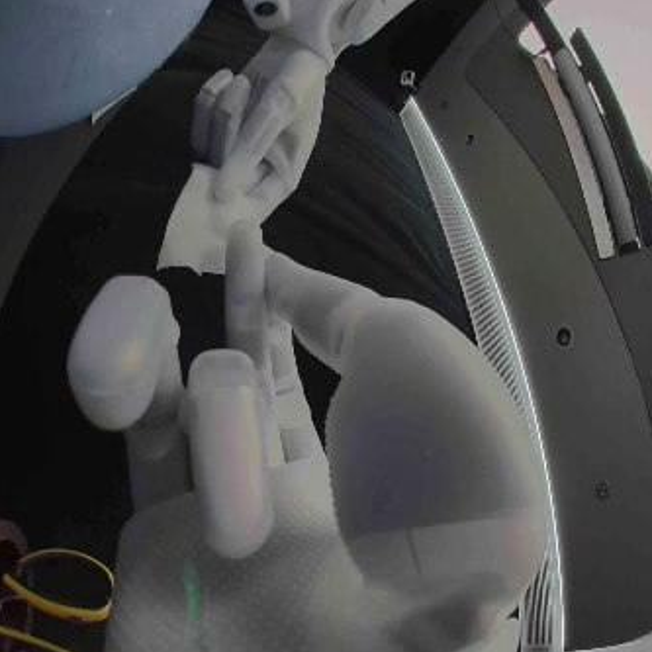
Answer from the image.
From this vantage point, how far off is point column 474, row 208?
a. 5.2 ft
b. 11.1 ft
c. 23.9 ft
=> a
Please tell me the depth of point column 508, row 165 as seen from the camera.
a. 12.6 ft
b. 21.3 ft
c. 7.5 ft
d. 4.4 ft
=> d
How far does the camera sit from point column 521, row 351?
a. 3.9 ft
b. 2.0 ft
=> a
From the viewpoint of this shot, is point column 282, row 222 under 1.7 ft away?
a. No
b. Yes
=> a
